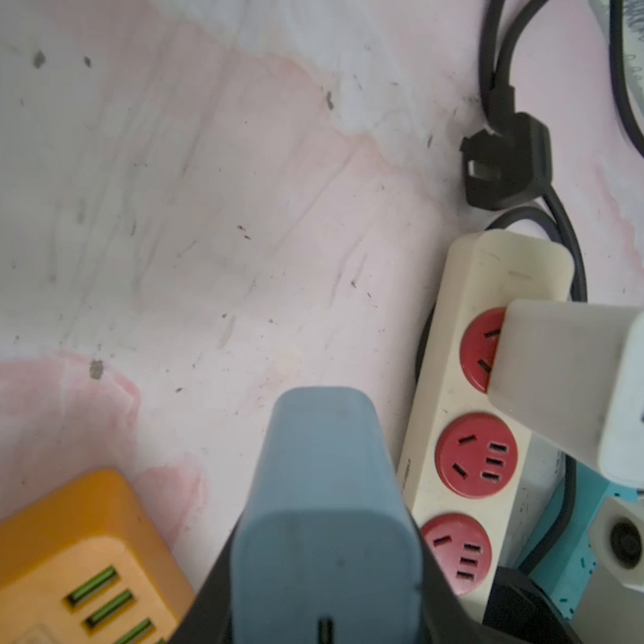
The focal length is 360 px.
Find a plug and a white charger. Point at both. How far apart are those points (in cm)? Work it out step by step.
Plug: pixel (506, 155), depth: about 16.0 cm
White charger: pixel (599, 374), depth: about 10.0 cm
Gap in the image plane: about 8.2 cm
Depth gap = 16.0 - 10.0 = 6.0 cm
Total distance = sqrt(gap in the image plane^2 + depth gap^2) = sqrt(8.2^2 + 6.0^2) = 10.2 cm
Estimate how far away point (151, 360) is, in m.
0.123
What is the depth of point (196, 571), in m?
0.070
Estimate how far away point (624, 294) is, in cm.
29.7
